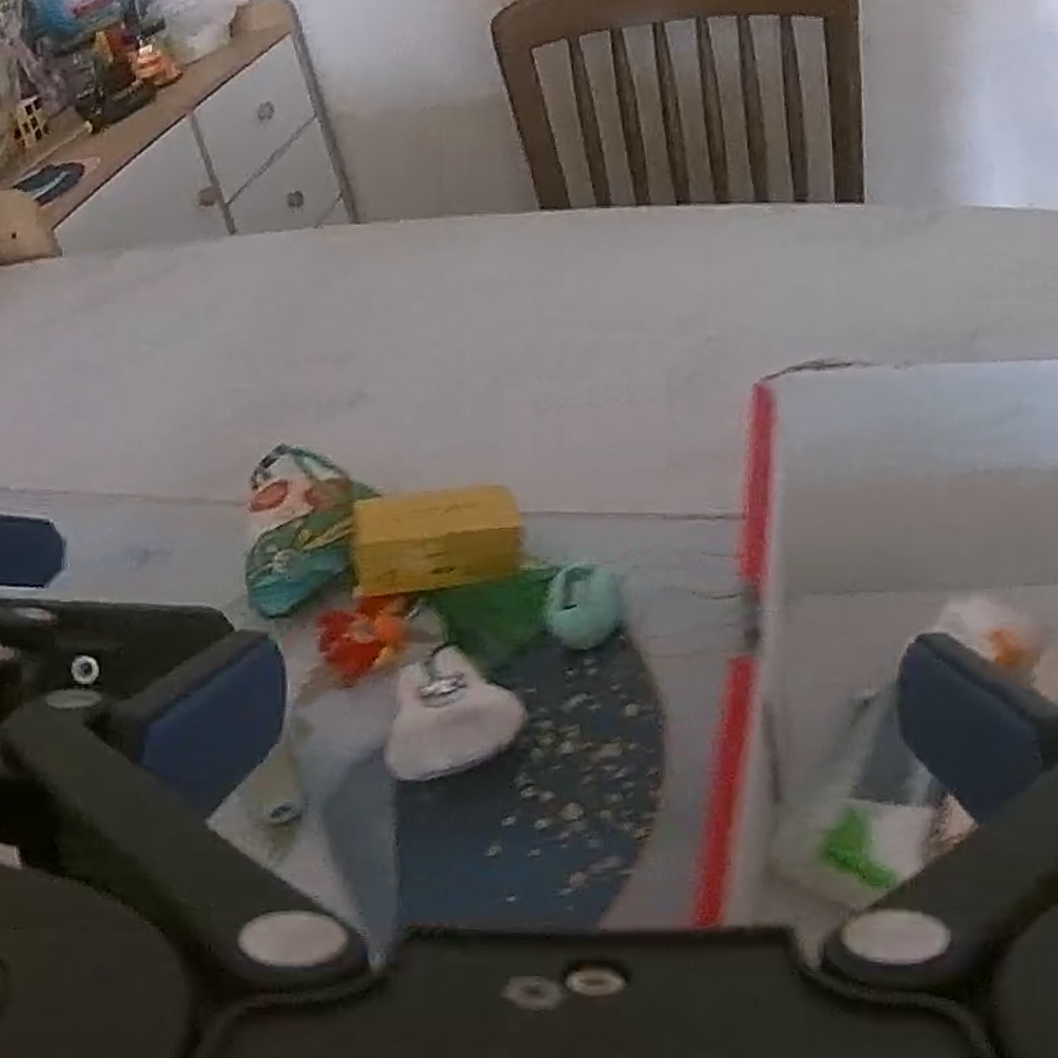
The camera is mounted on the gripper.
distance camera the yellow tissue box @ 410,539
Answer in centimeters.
41.1 cm
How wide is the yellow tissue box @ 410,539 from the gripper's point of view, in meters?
0.041 m
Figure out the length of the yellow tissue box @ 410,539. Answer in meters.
0.070 m
